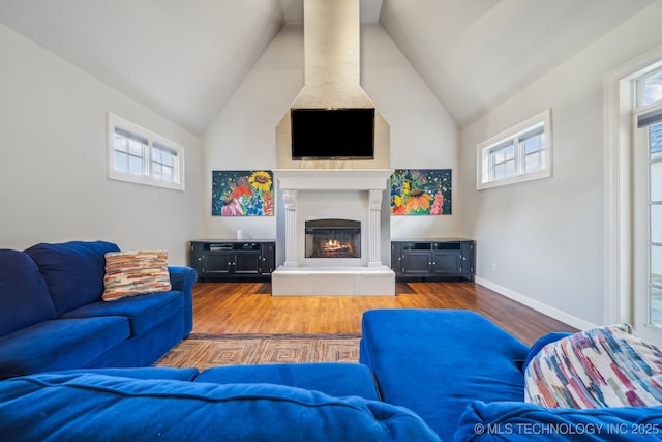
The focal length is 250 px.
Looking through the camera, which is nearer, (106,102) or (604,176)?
(604,176)

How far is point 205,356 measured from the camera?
203cm

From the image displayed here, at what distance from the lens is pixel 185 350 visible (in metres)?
2.12

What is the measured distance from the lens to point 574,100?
8.25ft

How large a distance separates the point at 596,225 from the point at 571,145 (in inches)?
32.7

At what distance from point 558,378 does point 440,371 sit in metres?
0.36

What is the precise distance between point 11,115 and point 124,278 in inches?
59.8

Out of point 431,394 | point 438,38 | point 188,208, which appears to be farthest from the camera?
point 188,208

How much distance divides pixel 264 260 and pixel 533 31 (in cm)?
441

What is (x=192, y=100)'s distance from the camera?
3.86 m

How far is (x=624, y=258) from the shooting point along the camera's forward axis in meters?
2.15

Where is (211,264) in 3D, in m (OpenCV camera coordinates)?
(-1.98, 0.72, 4.19)

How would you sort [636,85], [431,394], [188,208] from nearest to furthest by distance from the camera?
[431,394], [636,85], [188,208]

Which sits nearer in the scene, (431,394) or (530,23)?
(431,394)

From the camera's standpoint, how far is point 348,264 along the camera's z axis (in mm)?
4156

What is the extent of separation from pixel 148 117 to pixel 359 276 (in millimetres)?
3581

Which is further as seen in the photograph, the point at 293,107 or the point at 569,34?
the point at 293,107

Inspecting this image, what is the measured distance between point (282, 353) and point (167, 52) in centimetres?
355

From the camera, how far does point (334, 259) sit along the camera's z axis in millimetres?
4172

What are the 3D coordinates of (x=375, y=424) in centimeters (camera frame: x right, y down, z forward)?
(6, 29, 36)

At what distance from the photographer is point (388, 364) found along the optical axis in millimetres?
1053

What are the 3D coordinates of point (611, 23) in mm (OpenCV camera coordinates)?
(2366, -1664, 2131)

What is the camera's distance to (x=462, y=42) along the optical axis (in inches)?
130
